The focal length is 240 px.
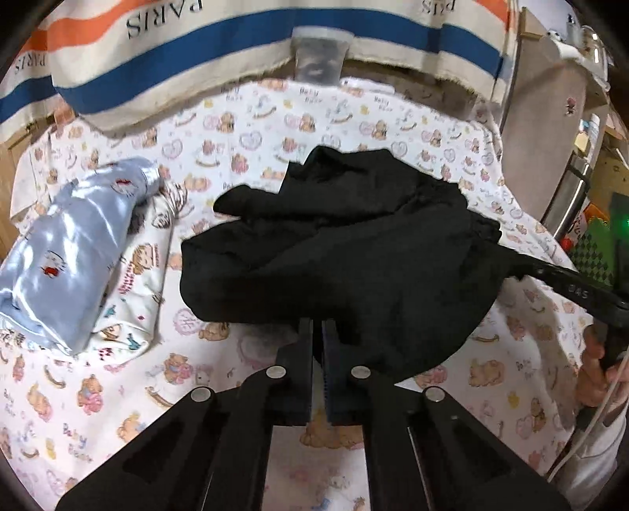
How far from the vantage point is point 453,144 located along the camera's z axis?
1.338 ft

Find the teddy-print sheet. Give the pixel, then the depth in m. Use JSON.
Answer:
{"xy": [130, 397], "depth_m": 0.113}

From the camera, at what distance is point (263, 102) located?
0.314m

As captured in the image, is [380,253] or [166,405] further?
[380,253]

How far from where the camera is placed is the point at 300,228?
228 mm

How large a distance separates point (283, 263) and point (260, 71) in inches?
12.60

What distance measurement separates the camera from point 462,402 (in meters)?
0.132

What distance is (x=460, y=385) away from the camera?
0.142m

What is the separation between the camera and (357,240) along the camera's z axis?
21.3 centimetres

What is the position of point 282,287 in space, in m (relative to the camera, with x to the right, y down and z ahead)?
(-0.022, 0.018, 0.171)

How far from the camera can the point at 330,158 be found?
324mm

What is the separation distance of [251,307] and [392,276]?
0.110 m

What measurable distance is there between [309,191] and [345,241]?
0.279 feet

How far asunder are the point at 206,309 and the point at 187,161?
0.879ft

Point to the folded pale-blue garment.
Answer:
[67,256]

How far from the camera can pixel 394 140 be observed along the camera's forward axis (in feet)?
1.266

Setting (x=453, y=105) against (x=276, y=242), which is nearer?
(x=276, y=242)

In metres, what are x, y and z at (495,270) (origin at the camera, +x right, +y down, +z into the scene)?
(0.175, 0.007, 0.183)

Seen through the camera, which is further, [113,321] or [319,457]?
[113,321]

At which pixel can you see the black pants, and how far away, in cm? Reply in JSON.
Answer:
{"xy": [338, 244], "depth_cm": 20.6}
